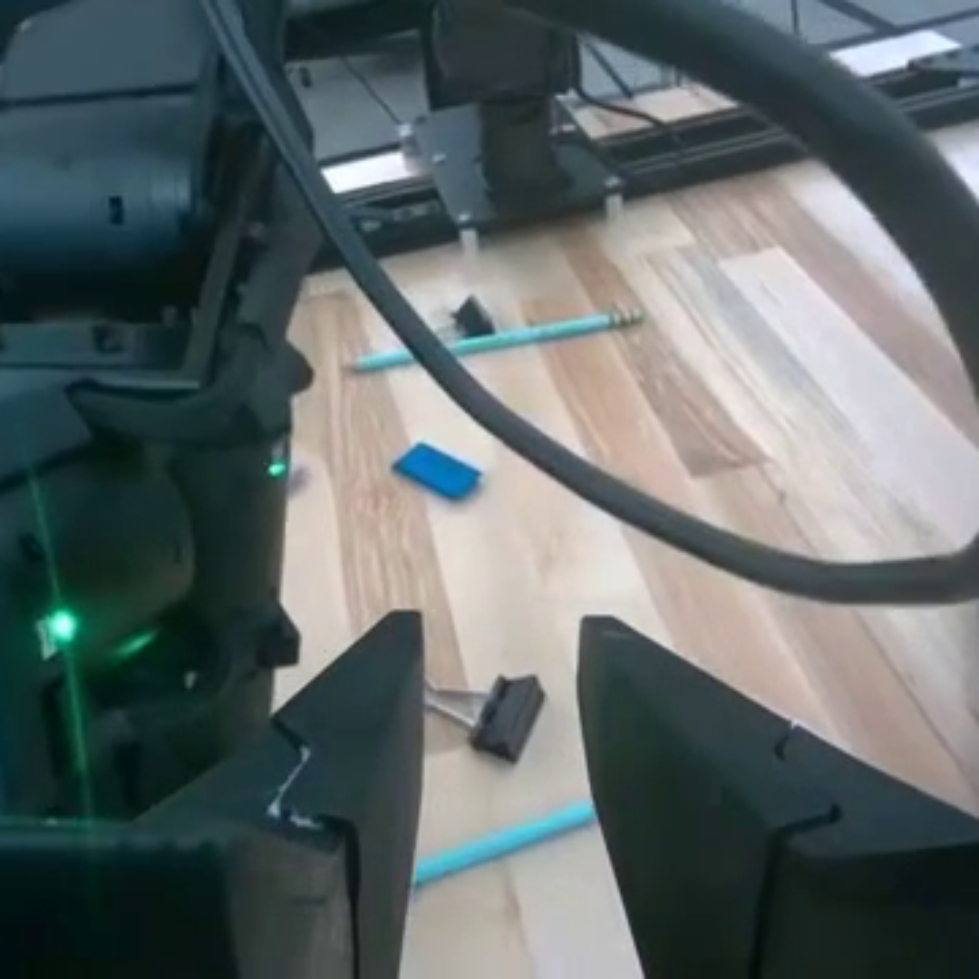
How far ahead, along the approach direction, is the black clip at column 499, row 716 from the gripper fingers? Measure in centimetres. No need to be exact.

20 centimetres more.

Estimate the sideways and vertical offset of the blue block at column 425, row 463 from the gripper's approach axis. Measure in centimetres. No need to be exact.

The gripper should go 1 centimetre to the left and 9 centimetres down.

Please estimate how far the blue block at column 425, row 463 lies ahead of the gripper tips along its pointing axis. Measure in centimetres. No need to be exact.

35 centimetres along the approach axis.

